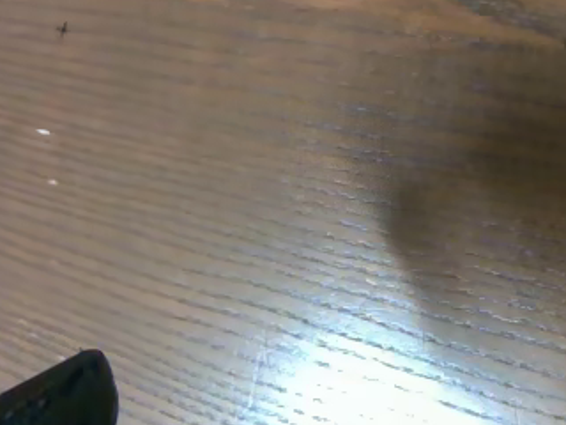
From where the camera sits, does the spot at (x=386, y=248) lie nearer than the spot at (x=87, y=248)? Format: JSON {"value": true}
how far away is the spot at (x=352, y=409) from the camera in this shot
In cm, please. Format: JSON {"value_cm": 16.2}
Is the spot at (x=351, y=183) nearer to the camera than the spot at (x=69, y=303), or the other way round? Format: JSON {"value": "spot at (x=351, y=183)"}
